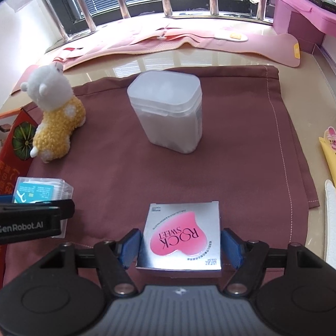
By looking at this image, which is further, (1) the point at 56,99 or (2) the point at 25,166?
(2) the point at 25,166

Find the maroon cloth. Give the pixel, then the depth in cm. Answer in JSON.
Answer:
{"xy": [233, 168], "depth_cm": 19.8}

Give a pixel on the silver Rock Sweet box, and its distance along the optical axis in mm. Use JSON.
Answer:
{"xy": [181, 237], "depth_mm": 128}

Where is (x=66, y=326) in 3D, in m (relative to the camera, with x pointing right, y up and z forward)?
(-0.028, -0.040, 0.032)

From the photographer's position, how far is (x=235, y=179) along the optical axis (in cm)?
19.2

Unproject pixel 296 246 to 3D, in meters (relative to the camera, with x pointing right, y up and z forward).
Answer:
(0.066, -0.039, 0.076)

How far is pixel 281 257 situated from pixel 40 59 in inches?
33.85

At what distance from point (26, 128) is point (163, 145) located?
22.8cm

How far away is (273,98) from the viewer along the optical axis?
232mm

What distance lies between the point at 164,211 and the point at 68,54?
0.54 metres

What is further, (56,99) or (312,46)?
(312,46)

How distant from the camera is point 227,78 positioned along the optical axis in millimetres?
248

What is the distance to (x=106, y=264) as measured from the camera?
7.1 cm

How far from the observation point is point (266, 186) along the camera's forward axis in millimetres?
181

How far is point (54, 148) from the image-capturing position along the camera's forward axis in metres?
0.23

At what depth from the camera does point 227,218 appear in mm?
174

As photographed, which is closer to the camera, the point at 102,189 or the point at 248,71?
the point at 102,189

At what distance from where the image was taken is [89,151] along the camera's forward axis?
24.3 centimetres

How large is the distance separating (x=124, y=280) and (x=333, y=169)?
0.783 feet
